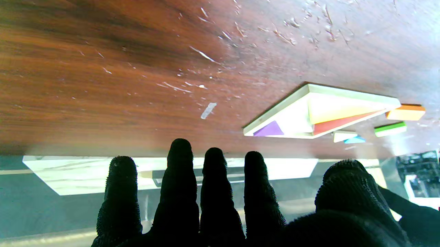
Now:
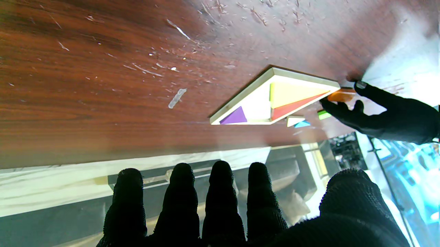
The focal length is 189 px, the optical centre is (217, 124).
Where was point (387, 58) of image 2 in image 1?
out of view
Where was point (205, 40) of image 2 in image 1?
[229, 62]
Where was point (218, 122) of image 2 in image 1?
[251, 134]
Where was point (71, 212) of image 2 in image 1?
hidden
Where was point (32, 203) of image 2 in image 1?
[92, 187]
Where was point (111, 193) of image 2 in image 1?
[153, 187]
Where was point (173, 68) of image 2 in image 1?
[201, 86]
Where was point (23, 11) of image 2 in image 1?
[75, 47]
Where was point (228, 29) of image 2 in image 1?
[251, 50]
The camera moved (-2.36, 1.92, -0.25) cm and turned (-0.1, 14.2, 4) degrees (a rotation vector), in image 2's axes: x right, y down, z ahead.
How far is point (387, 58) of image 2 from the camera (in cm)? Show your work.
Same point in image 1: out of view, so can't triangulate
Depth ≈ 26.1 cm
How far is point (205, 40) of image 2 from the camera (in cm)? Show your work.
Same point in image 1: (229, 62)
Lens distortion: small
With the camera's turn undone = (229, 62) rotated by (0.1, -14.2, -4) degrees = (177, 61)
Parallax in x = 177 - 205 = -28 px
Pixels from centre = 177 - 217 = -40 px
Depth = (focal length * move right - pixels from centre * move ahead) / parallax = (189 * (-2.36) - (-40) * (-0.25)) / (-28) = (-446.04 - 10) / (-28) = -456.04 / (-28) = 16.3 cm
